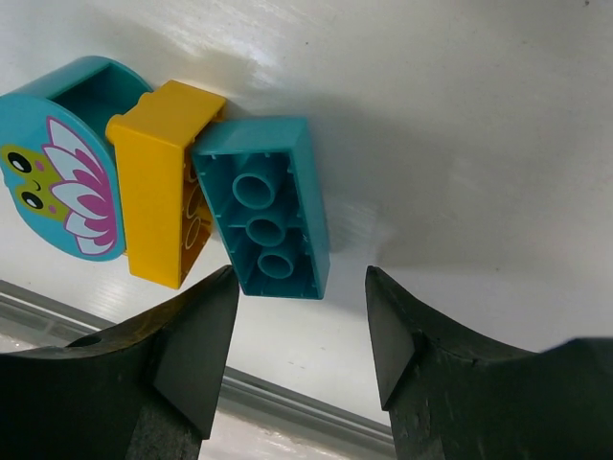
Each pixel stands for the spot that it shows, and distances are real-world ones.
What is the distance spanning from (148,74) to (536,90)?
0.371ft

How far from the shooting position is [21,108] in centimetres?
9.7

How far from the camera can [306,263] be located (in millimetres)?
138

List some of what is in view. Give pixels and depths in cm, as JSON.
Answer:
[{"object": "cyan brick", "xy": [269, 216], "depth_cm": 11.5}, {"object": "yellow brick", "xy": [158, 183], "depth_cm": 10.6}]

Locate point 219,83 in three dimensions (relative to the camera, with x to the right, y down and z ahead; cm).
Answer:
(-2.9, -4.4, 11.5)

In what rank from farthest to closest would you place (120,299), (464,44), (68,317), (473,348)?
1. (68,317)
2. (120,299)
3. (464,44)
4. (473,348)

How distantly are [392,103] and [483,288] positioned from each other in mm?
87

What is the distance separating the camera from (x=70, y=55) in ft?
0.385

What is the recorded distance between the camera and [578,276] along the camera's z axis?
0.137 meters

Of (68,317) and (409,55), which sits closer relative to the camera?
(409,55)

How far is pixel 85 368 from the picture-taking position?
0.175ft

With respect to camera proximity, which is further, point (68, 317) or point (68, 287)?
point (68, 317)

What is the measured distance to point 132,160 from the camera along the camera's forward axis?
0.333 feet

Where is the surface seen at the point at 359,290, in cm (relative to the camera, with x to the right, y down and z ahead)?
(2.0, 2.8, 16.6)

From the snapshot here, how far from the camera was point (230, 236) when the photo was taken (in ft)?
0.409

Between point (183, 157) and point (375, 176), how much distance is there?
0.201 feet

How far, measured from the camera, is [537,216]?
124mm

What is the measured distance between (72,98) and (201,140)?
3.7 centimetres
